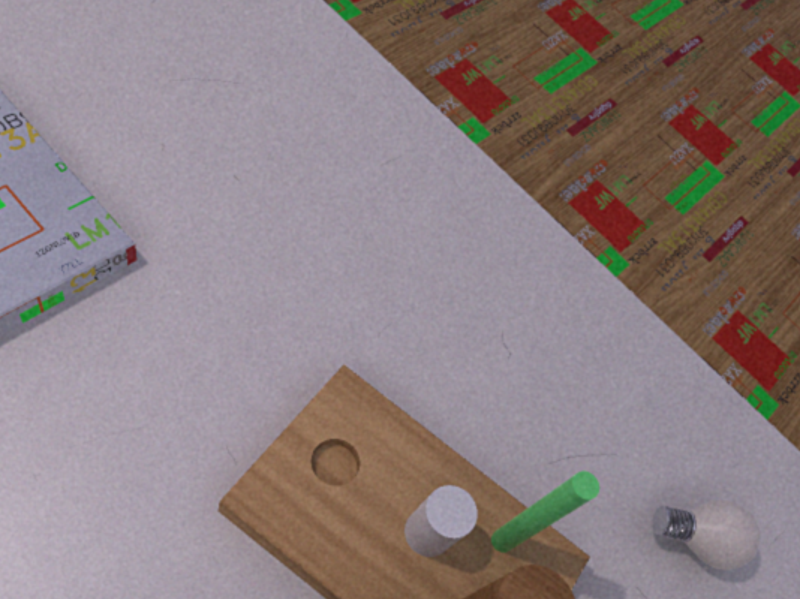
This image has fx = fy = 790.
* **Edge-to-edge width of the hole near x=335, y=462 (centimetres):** 2cm
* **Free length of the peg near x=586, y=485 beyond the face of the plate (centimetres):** 7cm
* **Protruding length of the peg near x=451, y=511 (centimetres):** 3cm
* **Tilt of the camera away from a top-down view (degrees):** 33 degrees
